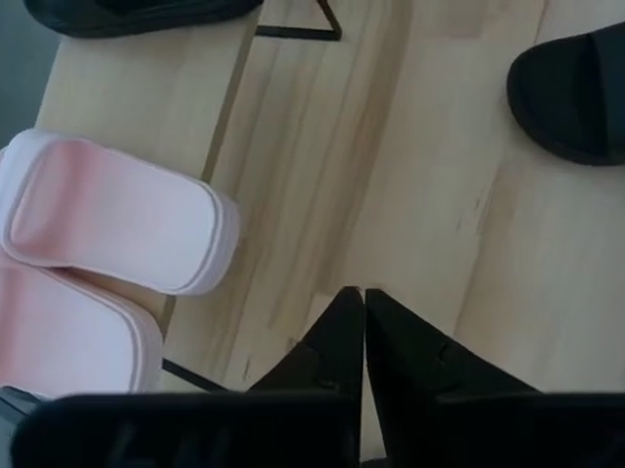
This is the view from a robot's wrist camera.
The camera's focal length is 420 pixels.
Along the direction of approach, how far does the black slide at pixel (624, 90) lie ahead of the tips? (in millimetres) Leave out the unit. 215
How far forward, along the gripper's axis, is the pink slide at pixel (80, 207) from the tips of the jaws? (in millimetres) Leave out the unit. 190
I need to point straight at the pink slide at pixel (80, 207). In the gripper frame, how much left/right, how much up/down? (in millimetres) left: 185, down: 26
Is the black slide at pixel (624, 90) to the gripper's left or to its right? right
